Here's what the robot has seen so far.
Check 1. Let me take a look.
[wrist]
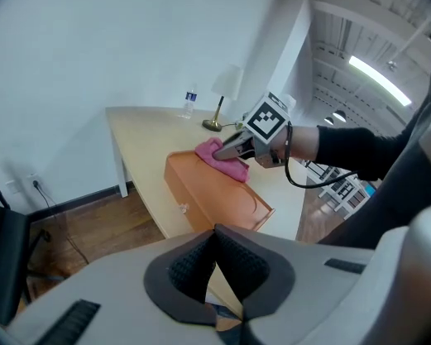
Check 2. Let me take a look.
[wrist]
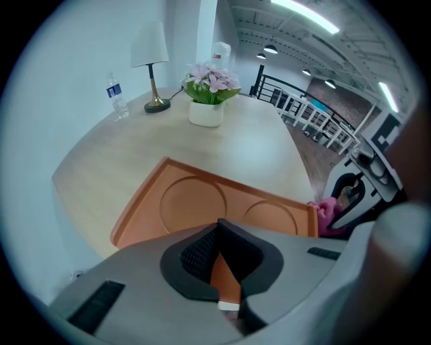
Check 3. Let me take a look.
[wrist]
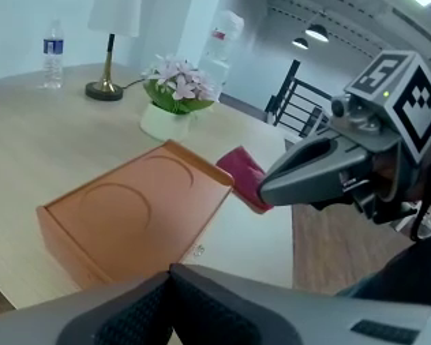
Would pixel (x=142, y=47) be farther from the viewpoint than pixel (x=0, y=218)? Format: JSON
{"result": true}

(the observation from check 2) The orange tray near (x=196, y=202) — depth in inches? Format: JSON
{"result_in": 4.6}

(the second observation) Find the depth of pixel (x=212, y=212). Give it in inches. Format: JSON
{"result_in": 4.4}

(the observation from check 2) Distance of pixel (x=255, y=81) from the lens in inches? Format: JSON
{"result_in": 126.8}

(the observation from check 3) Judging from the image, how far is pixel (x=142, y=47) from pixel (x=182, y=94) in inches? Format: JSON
{"result_in": 45.1}

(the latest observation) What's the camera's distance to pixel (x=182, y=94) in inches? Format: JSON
{"result_in": 16.5}

